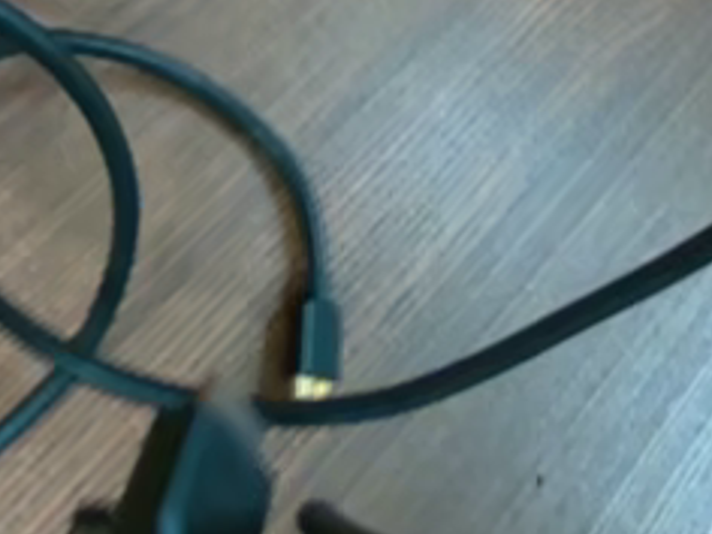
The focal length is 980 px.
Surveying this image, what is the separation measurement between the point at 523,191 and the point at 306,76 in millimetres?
74

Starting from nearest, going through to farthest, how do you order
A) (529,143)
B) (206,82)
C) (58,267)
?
(58,267) < (206,82) < (529,143)

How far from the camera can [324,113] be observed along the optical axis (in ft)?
0.919

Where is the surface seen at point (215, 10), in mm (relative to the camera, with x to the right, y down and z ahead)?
(-38, -70, 275)

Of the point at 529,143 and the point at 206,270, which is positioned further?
the point at 529,143

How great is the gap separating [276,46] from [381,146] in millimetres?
40

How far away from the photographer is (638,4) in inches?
13.20

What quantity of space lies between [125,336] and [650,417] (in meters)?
0.161

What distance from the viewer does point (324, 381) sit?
258 mm

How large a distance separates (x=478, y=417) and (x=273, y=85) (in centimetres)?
10.9

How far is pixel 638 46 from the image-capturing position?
0.331 meters

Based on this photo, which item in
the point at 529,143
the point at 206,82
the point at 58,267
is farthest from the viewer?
the point at 529,143

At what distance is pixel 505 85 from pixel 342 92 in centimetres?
5.5

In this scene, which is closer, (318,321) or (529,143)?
(318,321)

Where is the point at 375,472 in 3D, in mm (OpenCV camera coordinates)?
(6, 55, 261)

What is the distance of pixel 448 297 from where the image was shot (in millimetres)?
282

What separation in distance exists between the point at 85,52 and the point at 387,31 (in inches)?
3.44

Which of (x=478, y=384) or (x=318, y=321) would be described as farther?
(x=478, y=384)

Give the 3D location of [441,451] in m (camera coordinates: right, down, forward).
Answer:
(0.024, 0.051, 0.270)

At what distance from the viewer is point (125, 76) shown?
10.29 inches

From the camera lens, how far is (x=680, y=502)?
0.296 metres

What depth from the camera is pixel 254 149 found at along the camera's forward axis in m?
0.270

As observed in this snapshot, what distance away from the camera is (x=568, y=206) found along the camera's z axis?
1.000ft
